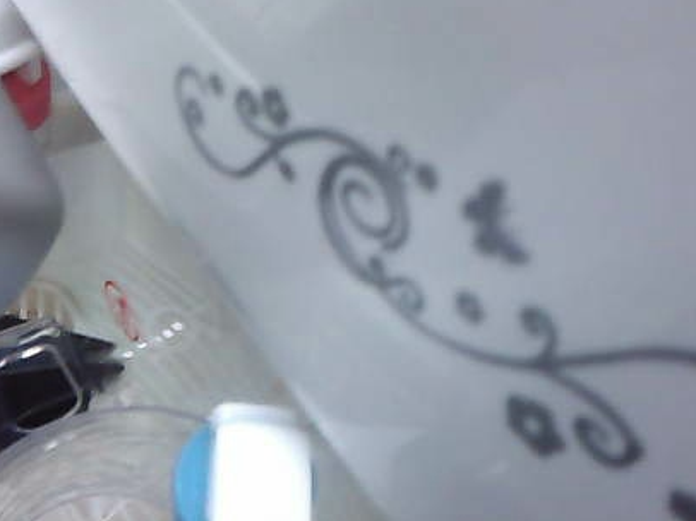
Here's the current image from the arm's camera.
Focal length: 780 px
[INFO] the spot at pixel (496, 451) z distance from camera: 3 inches
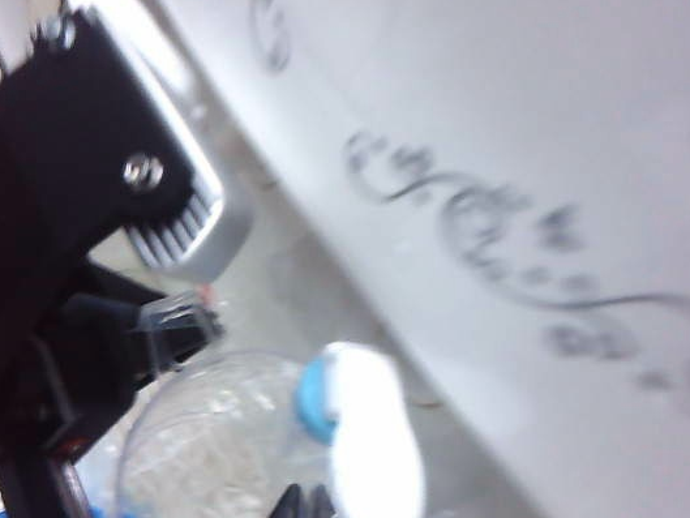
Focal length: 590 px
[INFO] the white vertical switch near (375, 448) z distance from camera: 5 inches
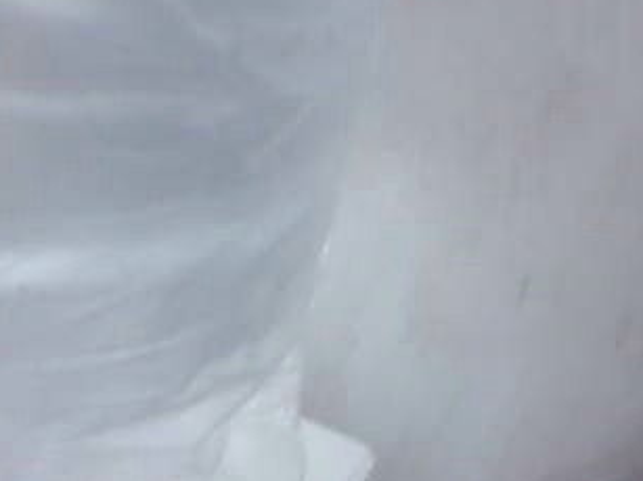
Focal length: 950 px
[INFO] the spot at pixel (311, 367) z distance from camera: 18 inches
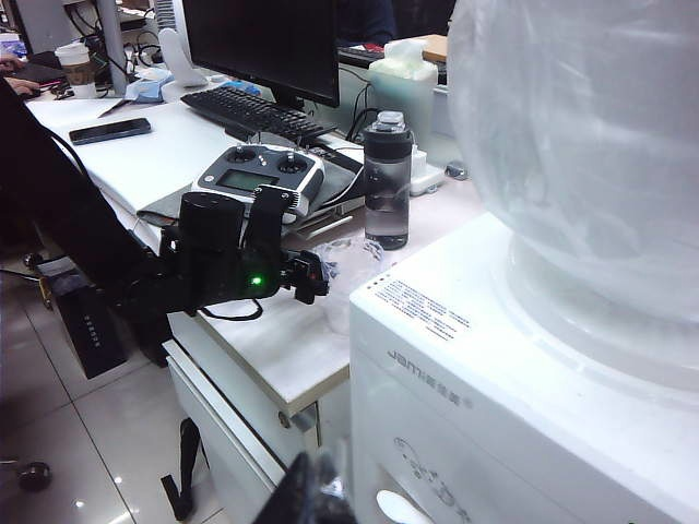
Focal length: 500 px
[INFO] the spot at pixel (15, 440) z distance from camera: 58 inches
